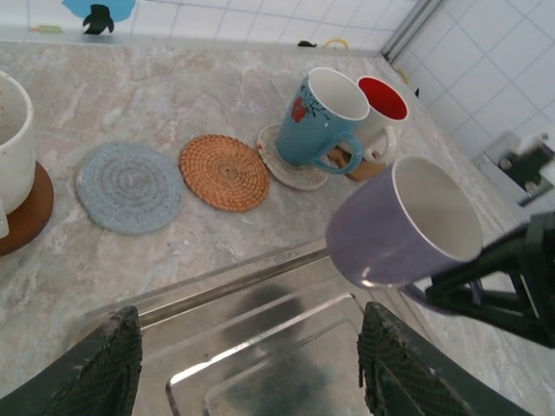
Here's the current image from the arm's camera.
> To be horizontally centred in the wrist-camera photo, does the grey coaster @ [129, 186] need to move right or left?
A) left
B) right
B)
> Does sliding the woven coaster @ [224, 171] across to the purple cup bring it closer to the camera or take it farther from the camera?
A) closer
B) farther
A)
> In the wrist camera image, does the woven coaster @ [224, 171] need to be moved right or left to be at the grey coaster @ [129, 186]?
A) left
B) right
A)
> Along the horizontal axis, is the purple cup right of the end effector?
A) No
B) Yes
B)
